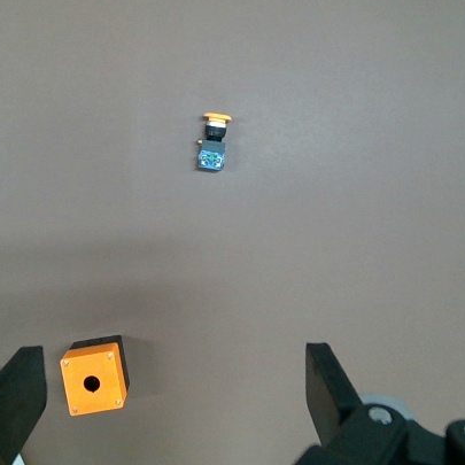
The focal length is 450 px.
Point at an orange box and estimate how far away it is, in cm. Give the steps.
Position in the image: (93, 364)
Edges: (88, 339), (100, 411)
Apparent size = sqrt((100 - 88)**2 + (411 - 339)**2) = 73 px
Real size ~ 9.6 cm
Distance = focal length * real size / apparent size = 450 * 9.6 / 73 = 59.2 cm
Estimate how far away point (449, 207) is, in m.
0.640
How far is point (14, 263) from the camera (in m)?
0.636
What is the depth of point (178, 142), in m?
0.632
